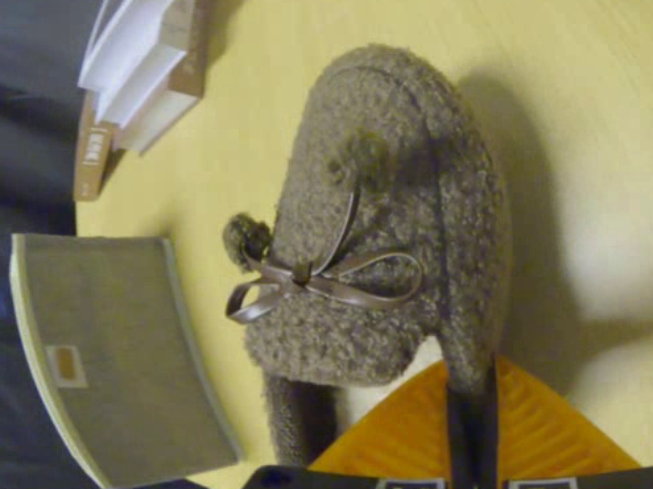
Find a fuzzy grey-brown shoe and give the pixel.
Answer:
(385, 235)

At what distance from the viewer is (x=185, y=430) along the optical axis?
1.220 feet

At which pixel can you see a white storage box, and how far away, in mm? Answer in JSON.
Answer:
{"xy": [148, 30], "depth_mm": 365}

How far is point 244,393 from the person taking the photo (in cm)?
36.5

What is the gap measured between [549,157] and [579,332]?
0.099m

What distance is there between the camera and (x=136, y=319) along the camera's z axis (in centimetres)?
39.1

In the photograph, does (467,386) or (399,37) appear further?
(399,37)

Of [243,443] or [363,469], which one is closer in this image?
[363,469]

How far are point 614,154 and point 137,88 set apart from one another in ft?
1.451

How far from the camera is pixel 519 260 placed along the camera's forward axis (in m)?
0.193

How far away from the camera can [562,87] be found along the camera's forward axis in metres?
0.178

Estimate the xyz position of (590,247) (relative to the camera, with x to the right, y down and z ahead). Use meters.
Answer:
(0.118, 0.004, 0.169)

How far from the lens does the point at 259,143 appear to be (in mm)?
340

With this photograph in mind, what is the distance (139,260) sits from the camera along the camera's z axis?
42.0cm

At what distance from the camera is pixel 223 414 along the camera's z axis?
15.84 inches

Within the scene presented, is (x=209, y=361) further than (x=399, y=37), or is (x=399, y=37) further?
(x=209, y=361)

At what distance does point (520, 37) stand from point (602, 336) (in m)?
0.187

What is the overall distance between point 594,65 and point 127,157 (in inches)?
23.13

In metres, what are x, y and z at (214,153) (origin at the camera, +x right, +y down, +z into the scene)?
(-0.109, -0.091, 0.388)
